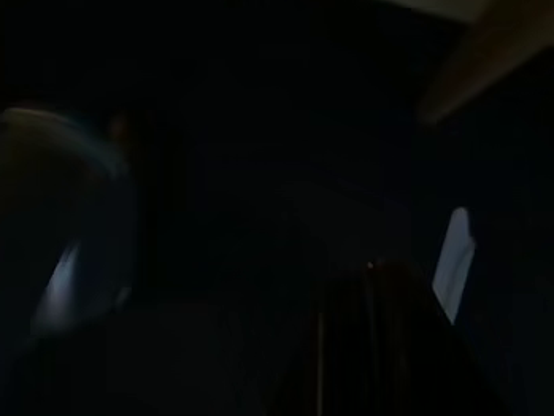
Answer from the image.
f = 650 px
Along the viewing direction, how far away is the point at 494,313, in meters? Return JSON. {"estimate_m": 0.608}
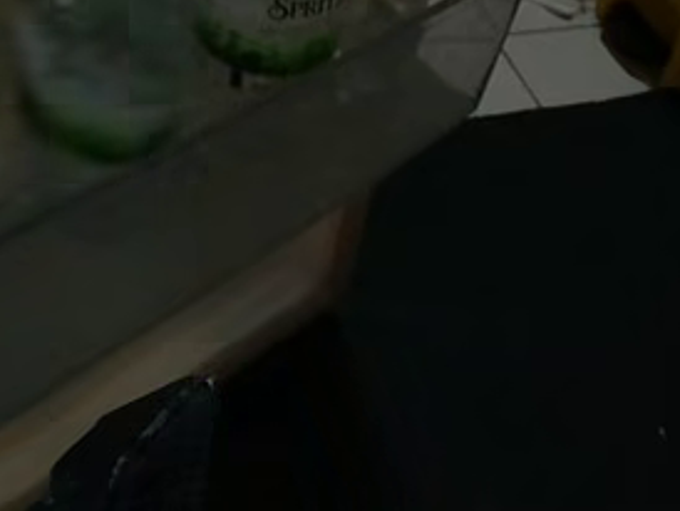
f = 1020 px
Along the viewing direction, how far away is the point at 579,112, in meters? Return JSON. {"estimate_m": 0.962}
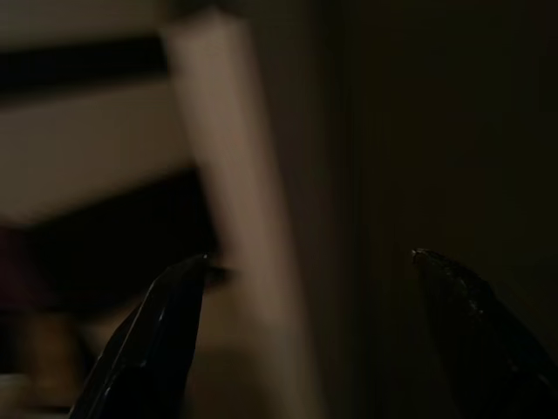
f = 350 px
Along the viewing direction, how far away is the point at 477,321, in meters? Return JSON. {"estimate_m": 0.077}
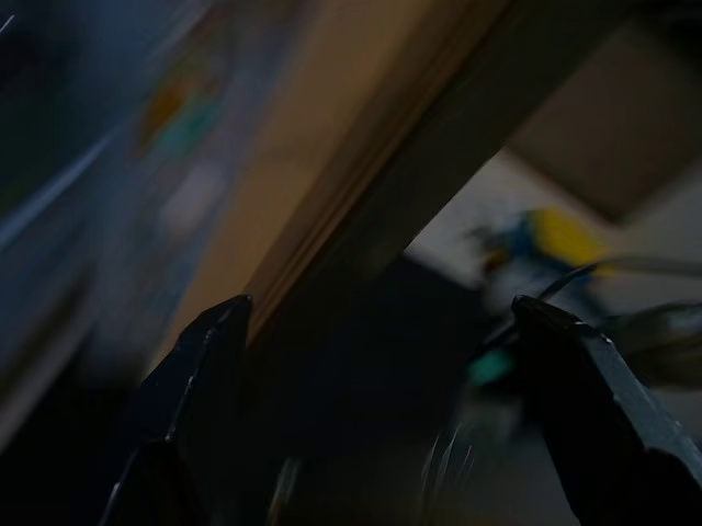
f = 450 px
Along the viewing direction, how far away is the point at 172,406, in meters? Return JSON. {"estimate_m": 0.068}
